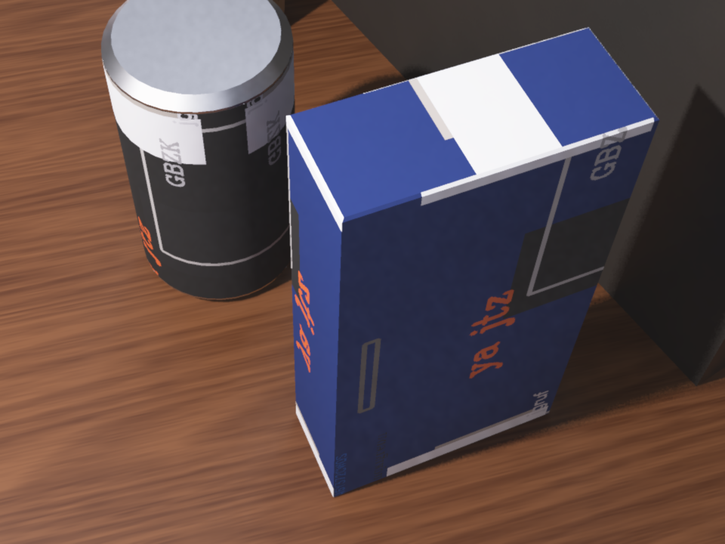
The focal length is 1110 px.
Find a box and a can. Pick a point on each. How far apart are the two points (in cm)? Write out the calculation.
Box: at (452, 248), depth ≈ 30.5 cm
Can: at (205, 137), depth ≈ 37.5 cm
Difference across the image ≈ 8.7 cm
Depth difference = 37.5 - 30.5 = 7.0 cm
Straight-line distance = sqrt(difference across the image^2 + depth difference^2) = sqrt(8.7^2 + 7.0^2) = 11.2 cm
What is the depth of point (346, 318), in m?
0.31
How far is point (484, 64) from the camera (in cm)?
30.4
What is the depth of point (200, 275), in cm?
44.4
